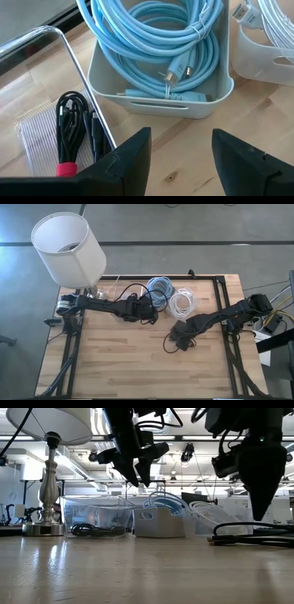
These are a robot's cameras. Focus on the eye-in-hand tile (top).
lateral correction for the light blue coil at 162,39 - Left.
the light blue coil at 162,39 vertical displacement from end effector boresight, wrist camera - 4.7cm up.
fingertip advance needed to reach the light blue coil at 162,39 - 10.3cm.
